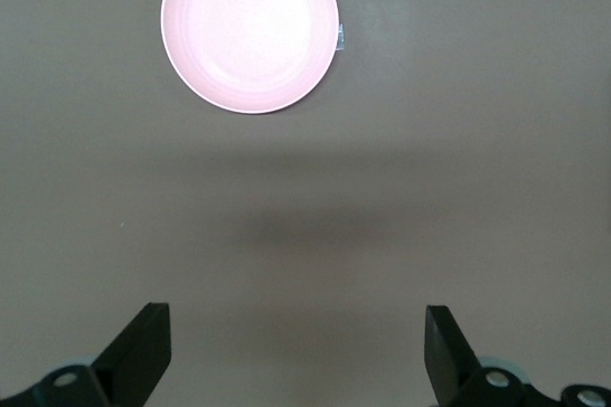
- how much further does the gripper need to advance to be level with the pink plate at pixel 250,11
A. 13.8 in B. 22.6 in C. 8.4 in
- A
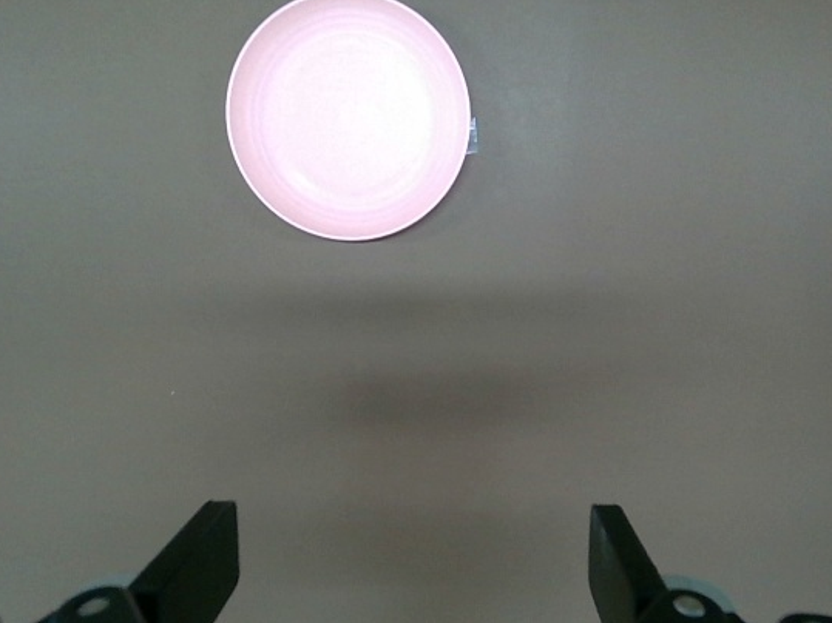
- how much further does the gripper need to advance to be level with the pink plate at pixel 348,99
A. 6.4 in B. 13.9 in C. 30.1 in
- B
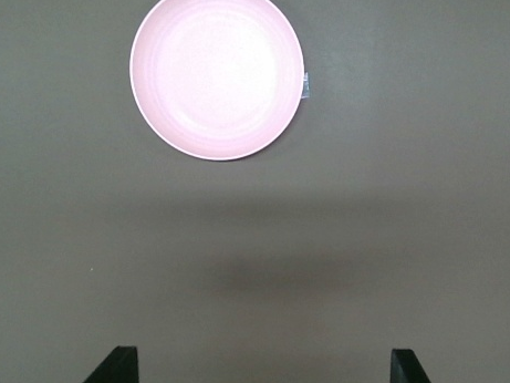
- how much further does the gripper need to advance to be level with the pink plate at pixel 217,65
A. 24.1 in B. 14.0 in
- B
